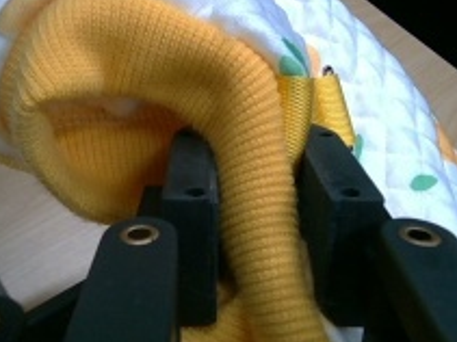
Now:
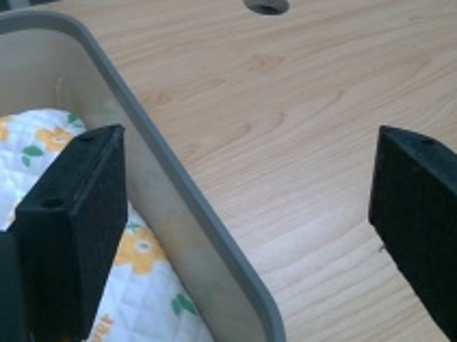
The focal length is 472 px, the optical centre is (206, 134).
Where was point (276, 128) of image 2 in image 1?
hidden
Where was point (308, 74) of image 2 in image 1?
hidden
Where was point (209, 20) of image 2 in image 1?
hidden
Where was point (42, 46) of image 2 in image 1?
out of view
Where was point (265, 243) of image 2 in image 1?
hidden
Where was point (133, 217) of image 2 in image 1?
out of view
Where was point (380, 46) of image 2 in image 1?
hidden
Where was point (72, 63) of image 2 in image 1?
out of view
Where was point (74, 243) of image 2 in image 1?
on the gripper
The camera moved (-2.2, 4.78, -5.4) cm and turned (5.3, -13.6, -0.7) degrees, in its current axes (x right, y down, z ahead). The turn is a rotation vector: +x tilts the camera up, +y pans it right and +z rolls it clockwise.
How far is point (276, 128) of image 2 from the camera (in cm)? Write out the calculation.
Match in image 1: hidden, so can't triangulate
Depth ≈ 37.1 cm
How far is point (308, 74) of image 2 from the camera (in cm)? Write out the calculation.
Match in image 1: hidden, so can't triangulate
Depth ≈ 42.4 cm
